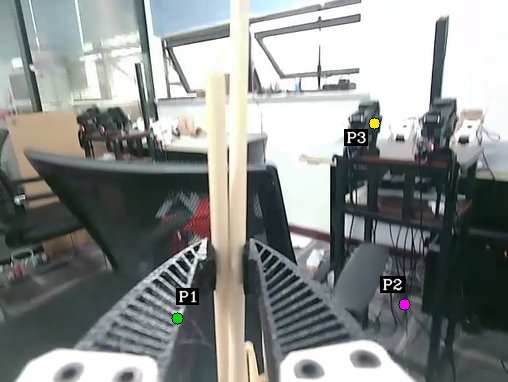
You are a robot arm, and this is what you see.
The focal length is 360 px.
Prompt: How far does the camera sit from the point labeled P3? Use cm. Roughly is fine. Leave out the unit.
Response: 116

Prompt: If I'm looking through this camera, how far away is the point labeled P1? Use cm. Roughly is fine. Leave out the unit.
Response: 9

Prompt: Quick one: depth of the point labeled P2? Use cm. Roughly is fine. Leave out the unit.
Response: 162

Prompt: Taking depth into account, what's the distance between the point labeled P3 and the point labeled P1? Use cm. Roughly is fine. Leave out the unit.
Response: 117

